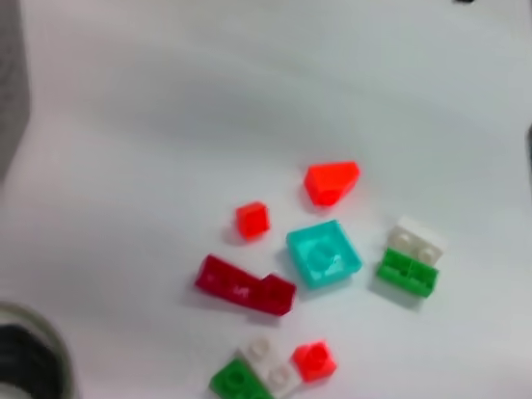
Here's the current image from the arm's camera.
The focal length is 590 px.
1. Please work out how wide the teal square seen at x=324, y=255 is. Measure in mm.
Looks like 33mm.
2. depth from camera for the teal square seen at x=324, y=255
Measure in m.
It's roughly 0.318m from the lens.
